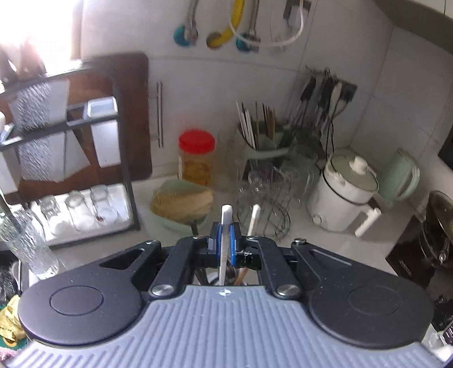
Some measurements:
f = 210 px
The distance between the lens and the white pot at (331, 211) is 533 mm.
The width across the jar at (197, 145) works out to 82 mm.
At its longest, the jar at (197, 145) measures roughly 138 mm.
